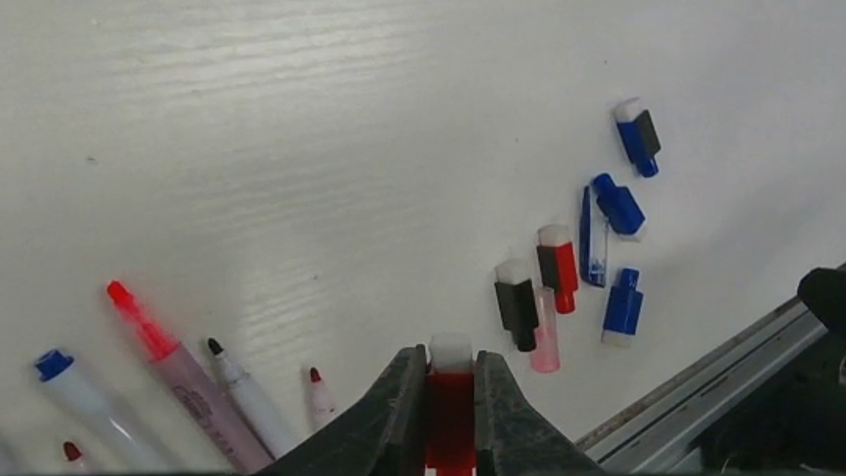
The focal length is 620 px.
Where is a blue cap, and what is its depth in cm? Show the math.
Pixel: (617, 200)
Opposite edges: (601, 174), (634, 233)
Span in the image = sqrt((634 - 601)^2 + (233 - 174)^2) = 68 px
Actual span: about 3.4 cm
Distance from the camera = focal length * actual span / span in the image = 620 * 3.4 / 68 = 31.0 cm
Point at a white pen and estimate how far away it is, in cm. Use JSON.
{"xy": [66, 380], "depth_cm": 17.0}
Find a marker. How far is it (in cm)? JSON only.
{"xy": [170, 357], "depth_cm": 18.6}
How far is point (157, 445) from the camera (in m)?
0.190
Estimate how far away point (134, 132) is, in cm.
17.7
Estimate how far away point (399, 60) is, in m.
0.226
